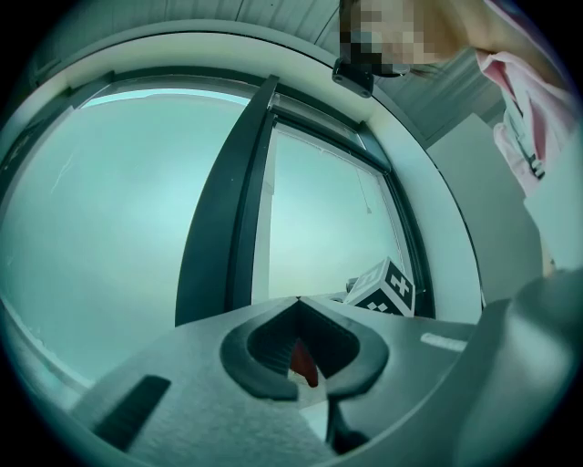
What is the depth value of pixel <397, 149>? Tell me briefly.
Approximately 76.4 centimeters.
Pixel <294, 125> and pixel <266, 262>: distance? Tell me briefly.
approx 59.4 centimeters
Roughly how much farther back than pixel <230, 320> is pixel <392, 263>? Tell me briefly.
Looks like 9.5 centimeters.
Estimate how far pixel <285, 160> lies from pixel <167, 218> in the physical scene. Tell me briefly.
~46.0 centimeters
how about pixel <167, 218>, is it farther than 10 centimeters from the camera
yes
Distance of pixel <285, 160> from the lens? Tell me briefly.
The depth is 52.5 centimeters.
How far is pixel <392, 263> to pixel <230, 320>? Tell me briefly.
Best guess: 19.6 centimeters.
